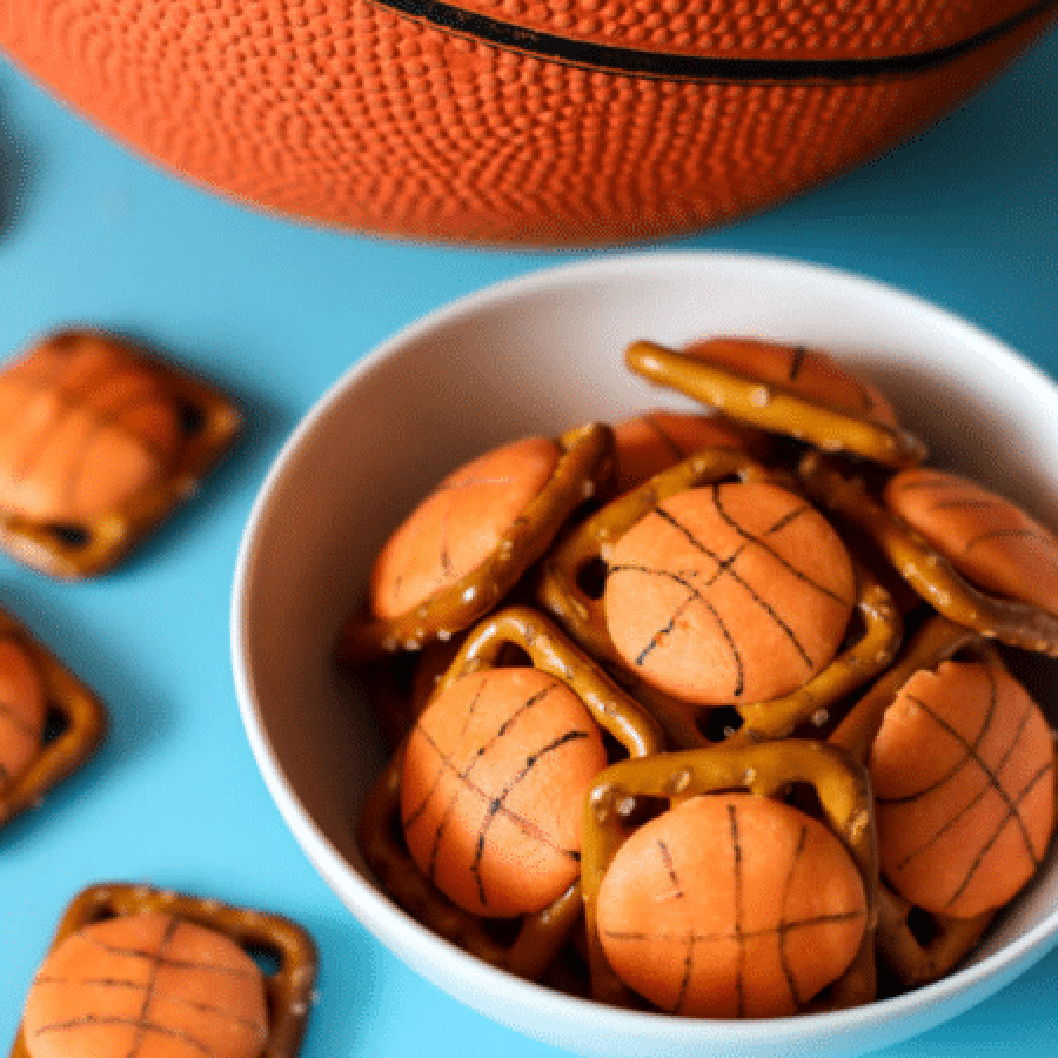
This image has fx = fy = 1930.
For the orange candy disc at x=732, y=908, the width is 2.5 centimeters.
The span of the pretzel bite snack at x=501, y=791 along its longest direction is 3.4 centimeters.
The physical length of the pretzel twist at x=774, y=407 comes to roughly 3.3 centimeters.
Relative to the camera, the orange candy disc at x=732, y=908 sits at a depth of 18.1 centimeters.
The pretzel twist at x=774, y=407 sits 20.3 centimeters from the camera.
